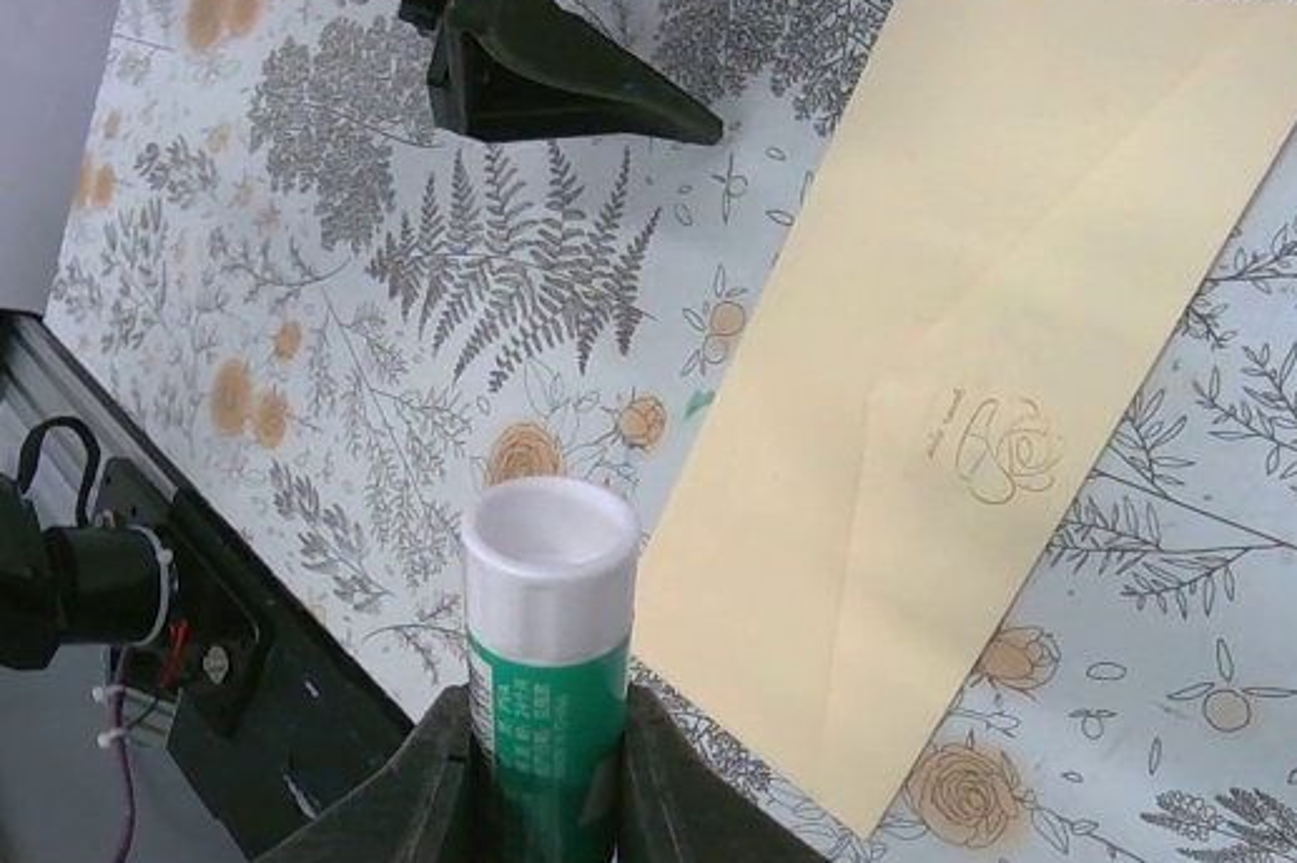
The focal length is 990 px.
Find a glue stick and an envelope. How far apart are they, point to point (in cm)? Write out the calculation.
Glue stick: at (548, 543), depth ≈ 10.4 cm
Envelope: at (1054, 139), depth ≈ 24.4 cm
Difference across the image ≈ 16.3 cm
Depth difference = 24.4 - 10.4 = 14.0 cm
Total distance = √(difference across the image² + depth difference²) = √(16.3² + 14.0²) = 21.5 cm
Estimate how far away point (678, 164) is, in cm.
32.3
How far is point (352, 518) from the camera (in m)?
0.435
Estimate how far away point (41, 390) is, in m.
0.677
